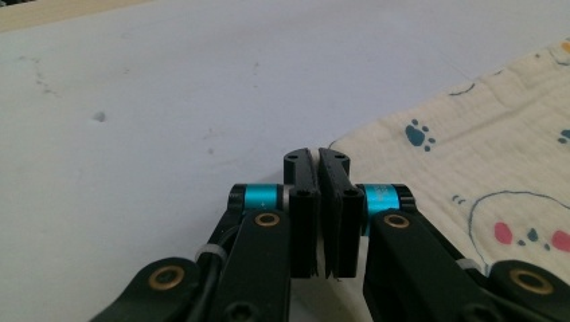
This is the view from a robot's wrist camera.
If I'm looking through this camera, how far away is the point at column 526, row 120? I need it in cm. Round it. 15 centimetres
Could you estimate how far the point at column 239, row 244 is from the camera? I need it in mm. 62 millimetres
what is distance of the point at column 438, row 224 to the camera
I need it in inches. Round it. 4 inches
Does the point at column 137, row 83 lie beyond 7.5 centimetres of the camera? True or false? true
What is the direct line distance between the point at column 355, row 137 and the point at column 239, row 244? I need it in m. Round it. 0.09 metres
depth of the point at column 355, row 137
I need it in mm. 138 millimetres
